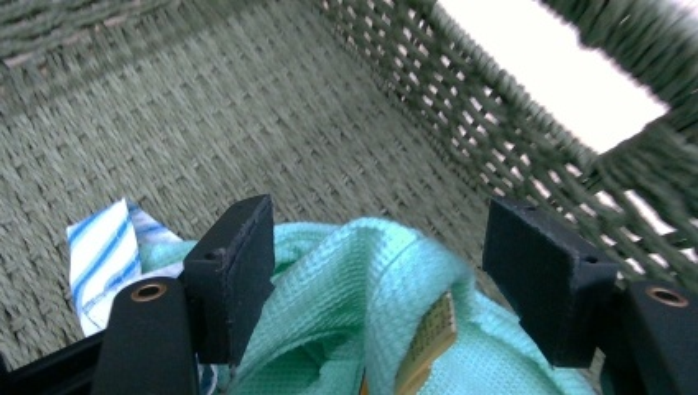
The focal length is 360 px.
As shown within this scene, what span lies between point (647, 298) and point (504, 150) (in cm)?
9.8

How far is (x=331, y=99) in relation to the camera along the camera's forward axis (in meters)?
0.20

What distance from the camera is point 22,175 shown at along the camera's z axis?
183mm

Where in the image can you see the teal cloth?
(362, 288)

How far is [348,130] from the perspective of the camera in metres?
0.20

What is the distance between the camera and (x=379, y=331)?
0.330ft

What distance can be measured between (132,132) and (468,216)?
185 millimetres

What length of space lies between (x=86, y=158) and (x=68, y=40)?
81mm

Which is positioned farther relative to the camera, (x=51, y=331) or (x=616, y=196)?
(x=51, y=331)

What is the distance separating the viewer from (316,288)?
12.2cm

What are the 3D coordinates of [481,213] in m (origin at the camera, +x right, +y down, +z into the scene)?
(0.068, 0.008, 0.183)

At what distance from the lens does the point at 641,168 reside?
103 millimetres

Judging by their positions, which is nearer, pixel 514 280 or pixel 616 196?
pixel 514 280

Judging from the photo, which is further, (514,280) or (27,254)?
(27,254)

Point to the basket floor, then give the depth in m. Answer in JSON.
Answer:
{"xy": [249, 99], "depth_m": 0.202}

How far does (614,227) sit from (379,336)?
94mm

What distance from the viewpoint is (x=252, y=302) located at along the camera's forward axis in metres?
0.08

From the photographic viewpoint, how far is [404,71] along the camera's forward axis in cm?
18.2

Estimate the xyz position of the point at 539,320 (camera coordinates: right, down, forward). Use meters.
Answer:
(0.042, 0.027, 0.078)
